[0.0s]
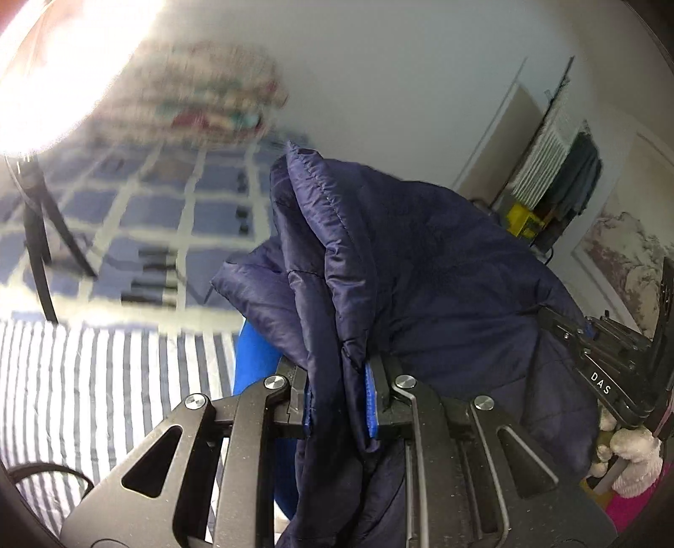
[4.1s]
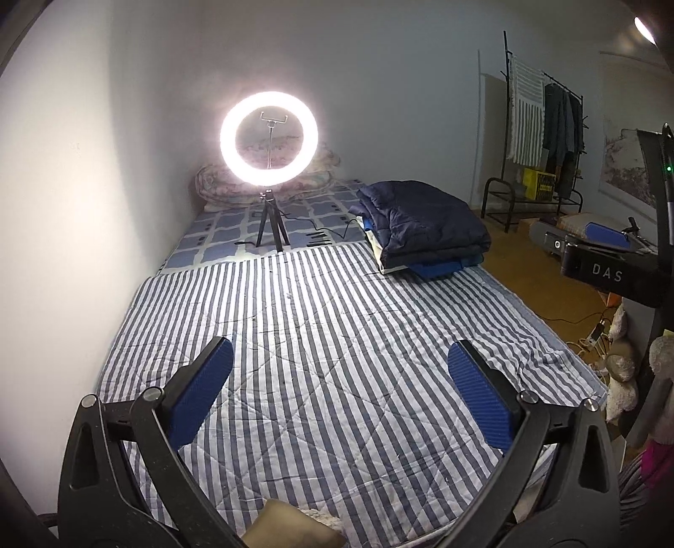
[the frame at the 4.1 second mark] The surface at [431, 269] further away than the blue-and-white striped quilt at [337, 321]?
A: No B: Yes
B
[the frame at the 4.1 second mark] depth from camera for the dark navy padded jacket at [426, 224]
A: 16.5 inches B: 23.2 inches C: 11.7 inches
B
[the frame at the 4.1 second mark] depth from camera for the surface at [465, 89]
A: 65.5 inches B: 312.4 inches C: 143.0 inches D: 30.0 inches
A
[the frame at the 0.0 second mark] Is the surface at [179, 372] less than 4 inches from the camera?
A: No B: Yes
A
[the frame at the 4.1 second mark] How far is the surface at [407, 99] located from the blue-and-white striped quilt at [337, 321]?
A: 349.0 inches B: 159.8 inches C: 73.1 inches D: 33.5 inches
C
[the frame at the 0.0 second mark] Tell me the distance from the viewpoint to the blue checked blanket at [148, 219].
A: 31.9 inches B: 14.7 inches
B
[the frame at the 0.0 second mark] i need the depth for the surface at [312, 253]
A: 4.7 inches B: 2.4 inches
A
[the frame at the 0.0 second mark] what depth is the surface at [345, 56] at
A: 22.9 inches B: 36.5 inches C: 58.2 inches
B
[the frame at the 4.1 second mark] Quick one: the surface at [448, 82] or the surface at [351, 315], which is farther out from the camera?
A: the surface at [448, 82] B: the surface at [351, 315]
A
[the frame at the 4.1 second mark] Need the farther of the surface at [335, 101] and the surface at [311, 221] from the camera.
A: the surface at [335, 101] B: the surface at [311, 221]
A
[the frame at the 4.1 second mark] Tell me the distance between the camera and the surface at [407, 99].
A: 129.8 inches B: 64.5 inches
B
